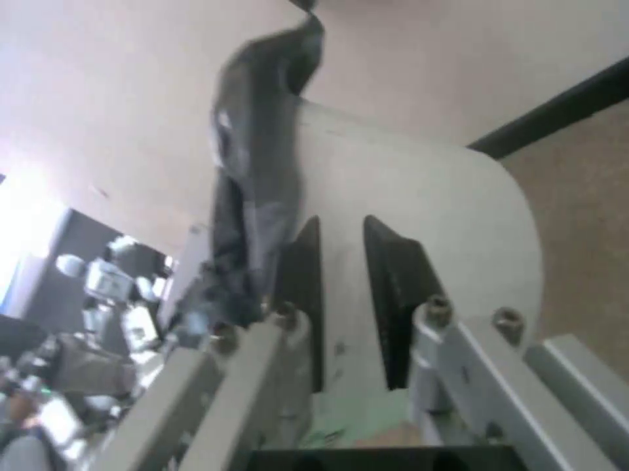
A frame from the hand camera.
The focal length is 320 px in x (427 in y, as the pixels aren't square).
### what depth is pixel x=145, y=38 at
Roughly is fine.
0.54 m

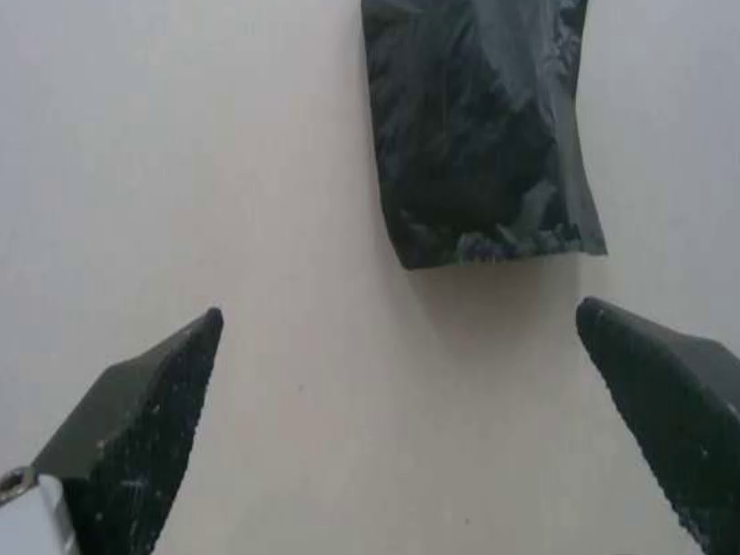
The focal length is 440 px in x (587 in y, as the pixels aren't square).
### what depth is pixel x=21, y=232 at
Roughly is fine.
0.42 m

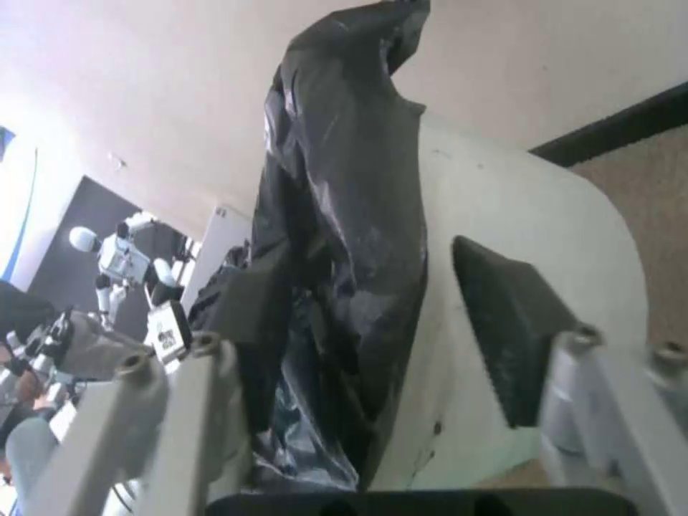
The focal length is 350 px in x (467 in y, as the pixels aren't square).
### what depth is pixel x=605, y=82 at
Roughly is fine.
0.50 m

